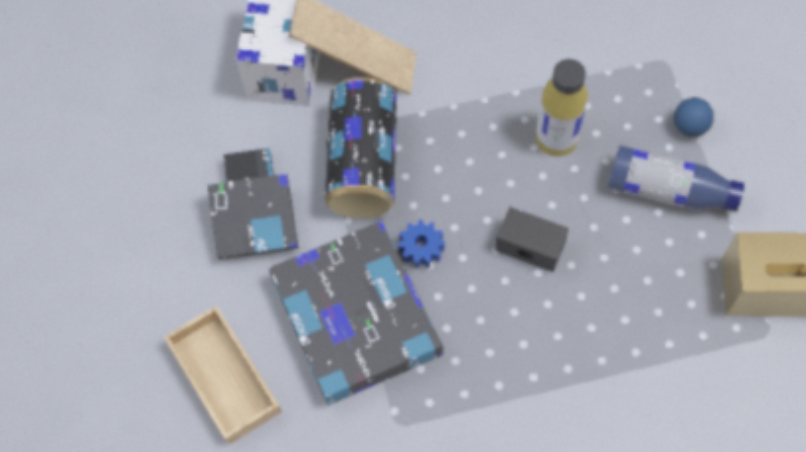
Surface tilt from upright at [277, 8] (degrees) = 90
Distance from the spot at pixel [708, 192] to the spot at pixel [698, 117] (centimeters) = 8.2
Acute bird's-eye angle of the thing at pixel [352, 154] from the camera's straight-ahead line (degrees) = 5
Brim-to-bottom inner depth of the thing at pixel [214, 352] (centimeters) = 2.0
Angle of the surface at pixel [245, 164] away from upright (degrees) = 90
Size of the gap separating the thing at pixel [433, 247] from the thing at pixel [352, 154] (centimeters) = 2.1
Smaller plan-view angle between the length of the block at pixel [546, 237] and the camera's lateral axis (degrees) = 23
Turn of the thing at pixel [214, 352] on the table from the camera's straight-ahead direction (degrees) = 29
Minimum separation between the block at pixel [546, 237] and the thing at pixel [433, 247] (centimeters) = 4.8
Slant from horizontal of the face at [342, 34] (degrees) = 38
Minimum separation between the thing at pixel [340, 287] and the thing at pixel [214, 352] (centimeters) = 3.9
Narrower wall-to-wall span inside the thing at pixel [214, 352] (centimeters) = 4.8
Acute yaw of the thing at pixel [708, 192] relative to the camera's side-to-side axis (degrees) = 16
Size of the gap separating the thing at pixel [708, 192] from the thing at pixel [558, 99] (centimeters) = 4.0
